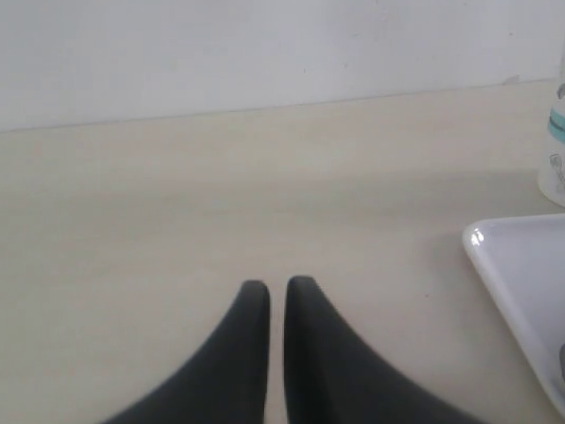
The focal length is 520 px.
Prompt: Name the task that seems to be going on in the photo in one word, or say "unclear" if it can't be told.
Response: Unclear

Prompt: From the camera, how far is the spot at pixel <362, 6>?
Response: roughly 59.1 cm

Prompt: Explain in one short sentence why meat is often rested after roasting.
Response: Resting helps the meat hold on to more of its juices when it is cut.

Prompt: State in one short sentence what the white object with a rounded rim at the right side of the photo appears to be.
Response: It appears to be a shallow white tray or bin, only partly in view.

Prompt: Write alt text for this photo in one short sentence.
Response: Two dark gripper fingers reach over a mostly bare beige tabletop, with white items at the right edge.

